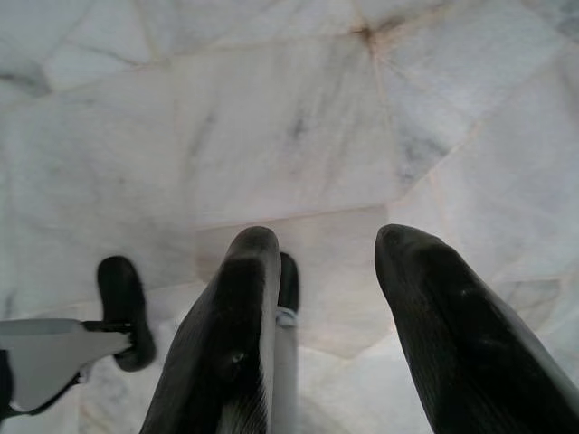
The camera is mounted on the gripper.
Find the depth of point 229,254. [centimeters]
about 8.0 cm
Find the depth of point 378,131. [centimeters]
about 64.7 cm
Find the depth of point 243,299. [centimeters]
about 6.4 cm
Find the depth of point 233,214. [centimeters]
about 64.9 cm
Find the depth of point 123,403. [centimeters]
about 65.9 cm
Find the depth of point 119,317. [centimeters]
about 60.1 cm
